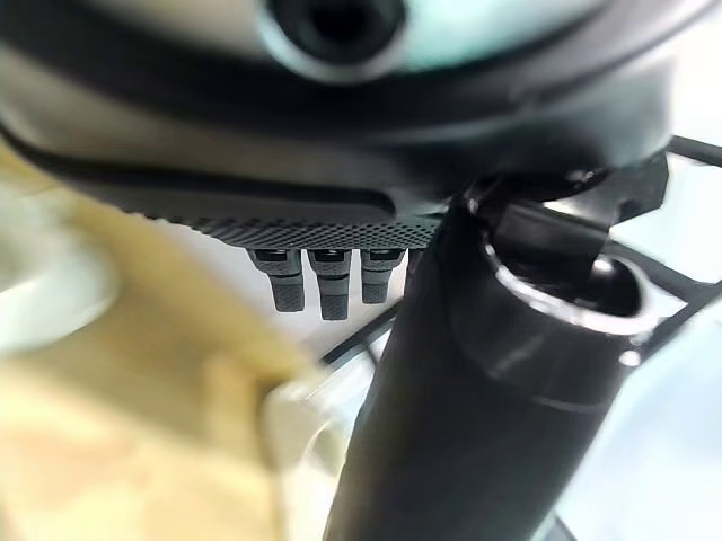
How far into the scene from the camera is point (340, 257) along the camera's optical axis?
0.149 metres

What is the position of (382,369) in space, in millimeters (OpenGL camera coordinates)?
(2, -20, -83)

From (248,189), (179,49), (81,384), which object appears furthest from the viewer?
(81,384)

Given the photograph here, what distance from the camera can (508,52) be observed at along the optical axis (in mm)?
44

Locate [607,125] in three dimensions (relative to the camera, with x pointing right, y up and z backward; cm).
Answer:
(3.5, 2.4, -5.2)

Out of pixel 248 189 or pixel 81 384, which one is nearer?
pixel 248 189

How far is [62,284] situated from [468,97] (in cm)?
18.8

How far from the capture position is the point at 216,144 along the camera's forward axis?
55mm

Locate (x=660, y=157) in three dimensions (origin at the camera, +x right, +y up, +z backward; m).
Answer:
(0.052, 0.024, -0.063)

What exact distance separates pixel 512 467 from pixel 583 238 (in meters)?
0.046

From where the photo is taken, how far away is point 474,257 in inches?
2.38

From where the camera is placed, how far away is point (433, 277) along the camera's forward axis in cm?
6.6

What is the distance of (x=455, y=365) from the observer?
0.065 m

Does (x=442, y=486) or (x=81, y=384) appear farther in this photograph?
(x=81, y=384)

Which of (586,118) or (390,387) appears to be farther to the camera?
(390,387)

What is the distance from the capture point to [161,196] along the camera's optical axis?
0.064m

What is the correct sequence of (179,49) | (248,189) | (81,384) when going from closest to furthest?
(179,49), (248,189), (81,384)

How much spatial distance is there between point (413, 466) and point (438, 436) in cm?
1.1

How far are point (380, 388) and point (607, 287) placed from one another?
5.2 centimetres

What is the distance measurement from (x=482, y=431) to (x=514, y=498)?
1.8 centimetres

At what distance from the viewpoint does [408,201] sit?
0.066m

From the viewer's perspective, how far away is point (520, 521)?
0.236ft
